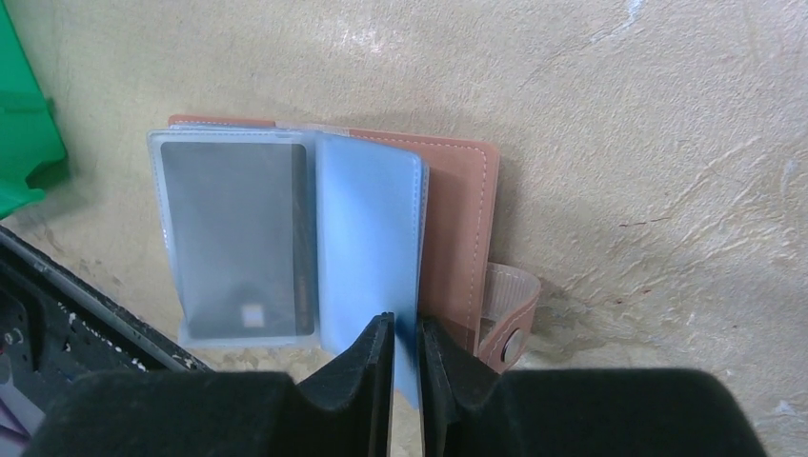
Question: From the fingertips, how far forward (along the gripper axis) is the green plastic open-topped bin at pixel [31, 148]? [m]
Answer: 0.117 metres

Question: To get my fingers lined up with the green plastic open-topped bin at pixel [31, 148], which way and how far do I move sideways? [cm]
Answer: 21.8 centimetres to the left

